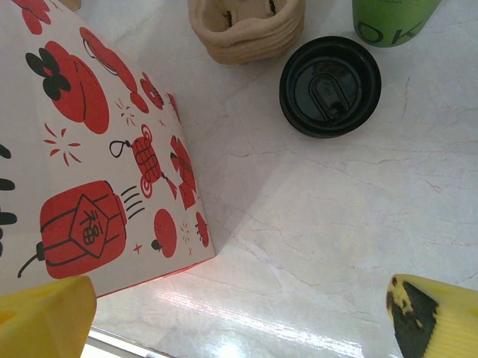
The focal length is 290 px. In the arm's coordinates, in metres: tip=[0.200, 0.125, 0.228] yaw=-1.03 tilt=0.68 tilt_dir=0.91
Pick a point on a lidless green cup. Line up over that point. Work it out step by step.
Lidless green cup: pixel (384, 22)
Where the gripper would land: (299, 248)
Gap right in the picture ≈ 0.085 m
Gap up in the picture ≈ 0.189 m
Picture right, in the arm's axes = (cos(yaw), sin(yaw)) = (cos(-1.03), sin(-1.03)) = (0.515, -0.857)
Picture up, in the arm's axes = (-sin(yaw), cos(yaw)) = (0.857, 0.515)
Move = gap right · picture right + gap up · picture up = 0.085 · (0.515, -0.857) + 0.189 · (0.857, 0.515) = (0.206, 0.024) m
Target = tip + move = (0.200, 0.125) + (0.206, 0.024) = (0.406, 0.149) m
Length of the move = √(0.206² + 0.024²) = 0.207 m
Lined up before the move (within 0.02 m)? 0.207 ≥ 0.02, so no
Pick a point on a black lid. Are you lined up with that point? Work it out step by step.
Black lid: pixel (331, 80)
Where the gripper would land: (299, 248)
Gap right in the picture ≈ 0.041 m
Gap up in the picture ≈ 0.161 m
Picture right, in the arm's axes = (cos(yaw), sin(yaw)) = (cos(-1.03), sin(-1.03)) = (0.515, -0.857)
Picture up, in the arm's axes = (-sin(yaw), cos(yaw)) = (0.857, 0.515)
Move = gap right · picture right + gap up · picture up = 0.041 · (0.515, -0.857) + 0.161 · (0.857, 0.515) = (0.159, 0.048) m
Target = tip + move = (0.200, 0.125) + (0.159, 0.048) = (0.359, 0.173) m
Length of the move = √(0.159² + 0.048²) = 0.166 m
Lined up (within 0.02 m)? 0.166 ≥ 0.02, so no
